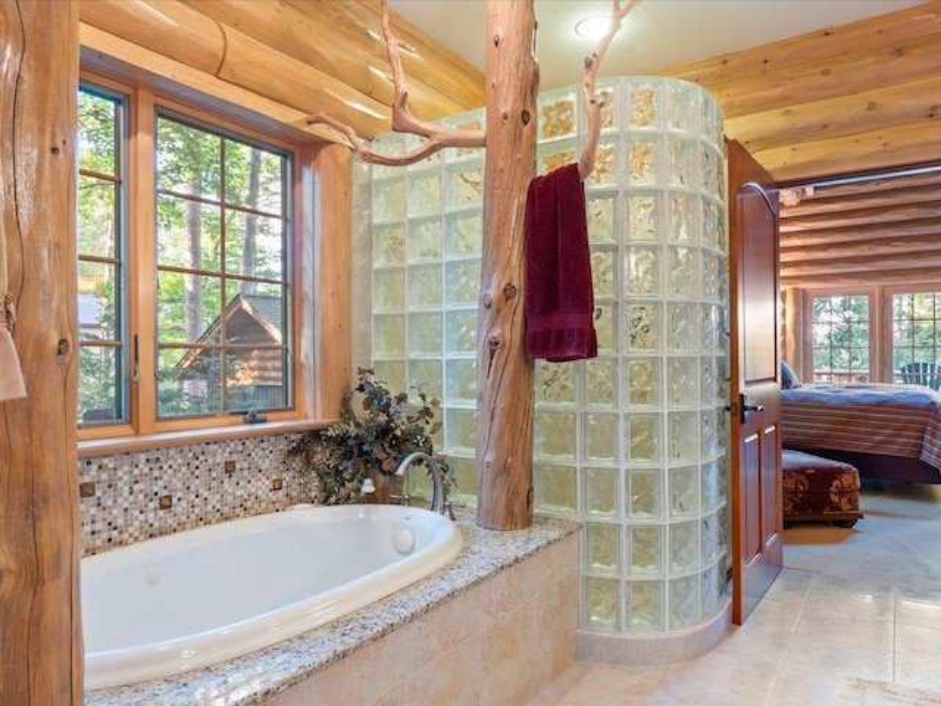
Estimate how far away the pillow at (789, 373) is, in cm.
614.8
